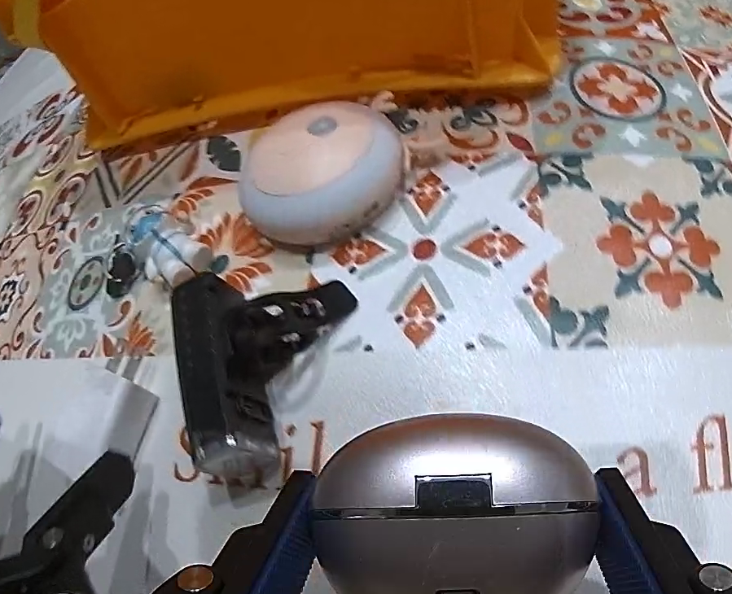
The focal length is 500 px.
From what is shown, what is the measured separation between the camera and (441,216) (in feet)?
0.66

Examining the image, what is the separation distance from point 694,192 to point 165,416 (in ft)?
0.79

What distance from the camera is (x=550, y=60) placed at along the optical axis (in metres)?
0.21

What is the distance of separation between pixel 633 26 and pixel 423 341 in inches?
9.47

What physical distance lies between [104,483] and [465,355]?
4.95 inches

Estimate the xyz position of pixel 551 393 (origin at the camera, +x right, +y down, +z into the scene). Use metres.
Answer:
(0.060, 0.031, 0.154)

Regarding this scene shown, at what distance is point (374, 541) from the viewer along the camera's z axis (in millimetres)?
89

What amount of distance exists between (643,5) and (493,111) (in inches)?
6.39

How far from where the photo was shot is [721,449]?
0.419ft

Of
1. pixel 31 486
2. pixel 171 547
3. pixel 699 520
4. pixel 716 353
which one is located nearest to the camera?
pixel 699 520

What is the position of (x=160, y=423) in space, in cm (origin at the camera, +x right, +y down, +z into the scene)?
(-8.6, 4.9, 19.0)

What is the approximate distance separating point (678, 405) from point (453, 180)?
0.420 feet

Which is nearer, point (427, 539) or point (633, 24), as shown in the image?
point (427, 539)

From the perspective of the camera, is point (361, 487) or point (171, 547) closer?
point (361, 487)

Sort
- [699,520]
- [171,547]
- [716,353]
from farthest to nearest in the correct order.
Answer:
1. [171,547]
2. [716,353]
3. [699,520]

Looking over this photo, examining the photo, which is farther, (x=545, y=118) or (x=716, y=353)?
(x=545, y=118)

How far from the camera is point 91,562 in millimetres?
170

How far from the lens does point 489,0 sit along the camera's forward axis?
188mm

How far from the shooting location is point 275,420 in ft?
0.58

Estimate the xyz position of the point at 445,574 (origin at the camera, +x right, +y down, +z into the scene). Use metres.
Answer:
(0.014, 0.053, 0.084)

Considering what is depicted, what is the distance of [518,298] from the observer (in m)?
0.17

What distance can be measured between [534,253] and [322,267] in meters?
0.08

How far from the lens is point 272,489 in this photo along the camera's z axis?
16.4 cm
